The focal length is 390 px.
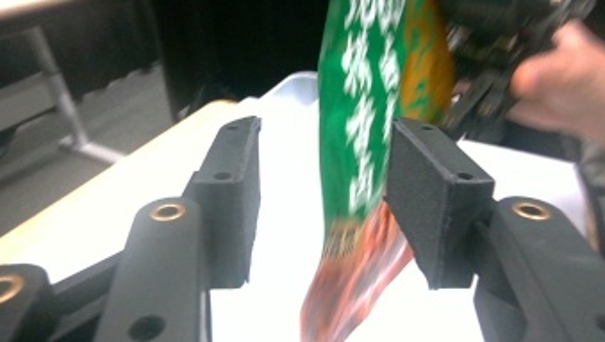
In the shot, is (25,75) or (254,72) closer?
(254,72)

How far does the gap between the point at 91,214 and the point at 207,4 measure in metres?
1.09

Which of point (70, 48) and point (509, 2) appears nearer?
point (509, 2)

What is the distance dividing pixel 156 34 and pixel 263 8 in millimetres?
440

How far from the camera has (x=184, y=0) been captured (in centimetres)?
132.0

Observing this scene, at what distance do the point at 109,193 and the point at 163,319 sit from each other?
0.48m

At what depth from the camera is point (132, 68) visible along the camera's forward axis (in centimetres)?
236.9

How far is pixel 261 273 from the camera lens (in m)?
0.37

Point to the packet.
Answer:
(368, 125)

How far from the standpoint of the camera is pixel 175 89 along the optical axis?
1524 mm

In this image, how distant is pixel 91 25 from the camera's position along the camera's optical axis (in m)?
2.08

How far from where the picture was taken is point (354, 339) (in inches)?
12.26

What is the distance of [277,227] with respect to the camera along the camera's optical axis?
1.372 feet

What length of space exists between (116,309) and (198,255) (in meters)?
0.01

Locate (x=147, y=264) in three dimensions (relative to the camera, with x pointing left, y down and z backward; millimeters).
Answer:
(25, 15, -62)

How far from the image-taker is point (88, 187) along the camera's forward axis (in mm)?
499

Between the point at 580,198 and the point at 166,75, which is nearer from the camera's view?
the point at 580,198

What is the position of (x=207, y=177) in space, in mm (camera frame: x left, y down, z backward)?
(20, 1, -80)
